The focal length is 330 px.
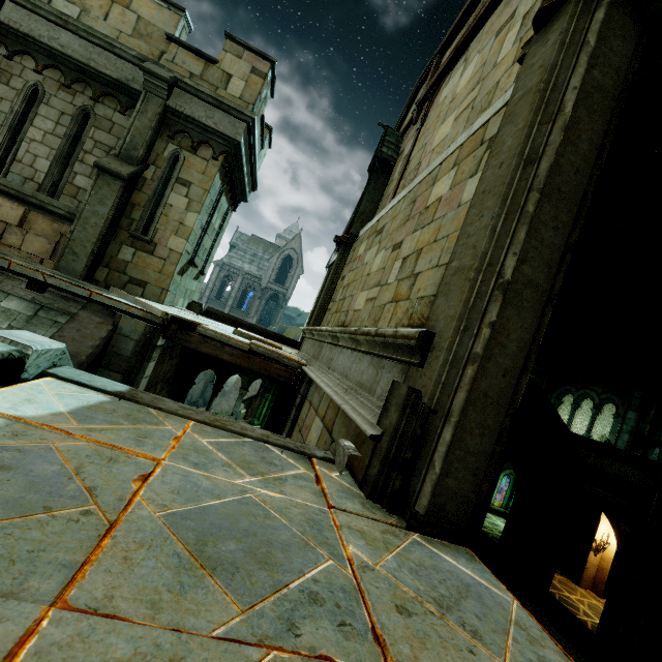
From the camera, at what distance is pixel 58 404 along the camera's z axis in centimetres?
205

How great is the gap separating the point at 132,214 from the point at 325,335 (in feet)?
17.7

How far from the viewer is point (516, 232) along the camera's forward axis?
2387 mm

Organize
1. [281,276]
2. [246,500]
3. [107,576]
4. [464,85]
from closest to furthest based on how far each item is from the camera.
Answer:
[107,576] < [246,500] < [464,85] < [281,276]

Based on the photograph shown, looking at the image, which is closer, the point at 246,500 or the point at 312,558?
the point at 312,558

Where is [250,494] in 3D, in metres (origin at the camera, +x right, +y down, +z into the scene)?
(-0.46, 0.93, 1.88)

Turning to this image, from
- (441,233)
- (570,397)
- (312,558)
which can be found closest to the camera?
(312,558)

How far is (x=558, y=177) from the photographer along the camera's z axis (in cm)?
244

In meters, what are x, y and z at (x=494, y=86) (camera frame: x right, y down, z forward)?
(2.57, -3.84, 5.20)

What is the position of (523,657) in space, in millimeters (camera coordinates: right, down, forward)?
(814, 1377, 1396)

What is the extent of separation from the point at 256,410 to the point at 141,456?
13540mm

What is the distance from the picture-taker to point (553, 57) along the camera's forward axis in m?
2.60

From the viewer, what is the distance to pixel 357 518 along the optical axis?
6.73 ft

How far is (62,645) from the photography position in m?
0.80

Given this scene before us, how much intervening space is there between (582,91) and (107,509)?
393 centimetres

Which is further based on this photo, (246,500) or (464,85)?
(464,85)

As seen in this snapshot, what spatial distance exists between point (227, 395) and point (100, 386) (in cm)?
3264

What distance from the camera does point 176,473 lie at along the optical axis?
1.80m

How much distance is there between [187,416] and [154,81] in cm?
815

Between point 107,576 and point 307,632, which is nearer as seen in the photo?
point 107,576

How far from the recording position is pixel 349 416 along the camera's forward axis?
3.10 metres

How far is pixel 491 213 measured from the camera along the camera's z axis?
2.54m

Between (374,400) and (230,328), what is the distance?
22.6ft
